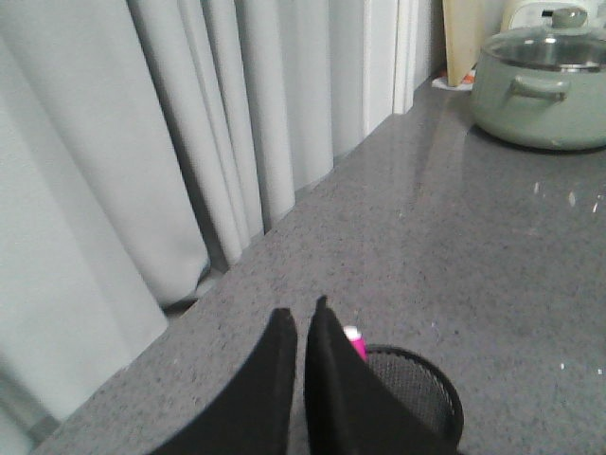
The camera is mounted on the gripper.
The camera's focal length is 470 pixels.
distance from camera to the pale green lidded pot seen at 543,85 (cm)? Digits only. 63.2
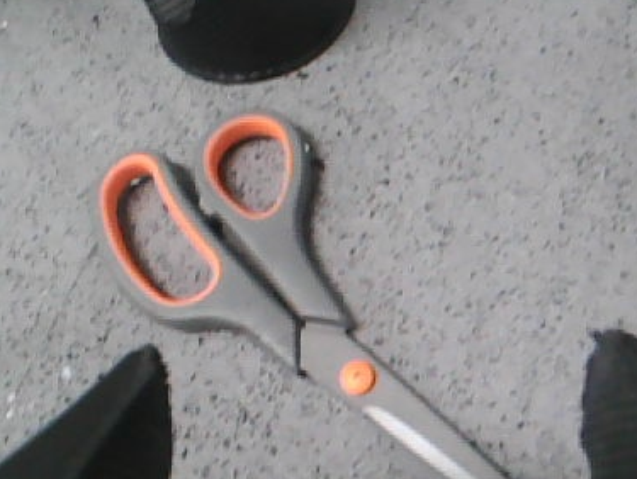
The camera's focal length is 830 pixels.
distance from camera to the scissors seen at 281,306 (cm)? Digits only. 26.0
